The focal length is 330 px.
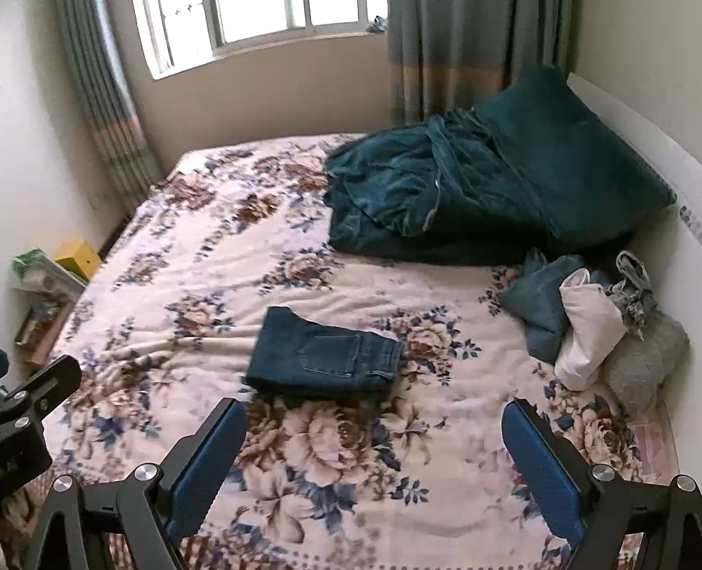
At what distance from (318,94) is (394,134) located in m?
0.751

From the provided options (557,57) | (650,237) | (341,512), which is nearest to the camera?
(341,512)

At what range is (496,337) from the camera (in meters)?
0.721

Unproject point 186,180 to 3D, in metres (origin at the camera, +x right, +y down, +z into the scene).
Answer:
(-0.791, -0.506, 1.405)

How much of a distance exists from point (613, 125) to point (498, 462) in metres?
1.213

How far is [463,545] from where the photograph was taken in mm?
429

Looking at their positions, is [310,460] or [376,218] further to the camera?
[376,218]

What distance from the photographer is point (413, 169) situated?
958 mm

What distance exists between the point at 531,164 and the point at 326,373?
82.2 cm

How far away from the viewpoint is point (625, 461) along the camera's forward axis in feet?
1.513

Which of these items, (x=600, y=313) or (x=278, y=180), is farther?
(x=278, y=180)

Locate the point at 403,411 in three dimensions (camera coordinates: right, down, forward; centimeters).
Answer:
(10.2, 25.2, 62.7)

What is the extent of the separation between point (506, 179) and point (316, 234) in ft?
1.953

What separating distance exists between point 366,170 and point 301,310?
52.0cm

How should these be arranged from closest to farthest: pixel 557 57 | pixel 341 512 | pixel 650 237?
pixel 341 512
pixel 650 237
pixel 557 57

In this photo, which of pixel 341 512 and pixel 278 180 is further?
pixel 278 180

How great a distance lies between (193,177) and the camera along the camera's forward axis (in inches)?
55.61

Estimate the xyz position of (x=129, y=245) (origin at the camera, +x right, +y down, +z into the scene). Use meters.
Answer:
(-0.903, -0.176, 1.133)

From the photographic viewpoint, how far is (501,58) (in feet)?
3.892

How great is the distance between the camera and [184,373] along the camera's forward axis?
0.720m

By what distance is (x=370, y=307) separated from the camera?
0.814 meters

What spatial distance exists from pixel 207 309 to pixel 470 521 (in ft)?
2.620

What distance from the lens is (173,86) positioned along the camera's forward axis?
5.063 feet
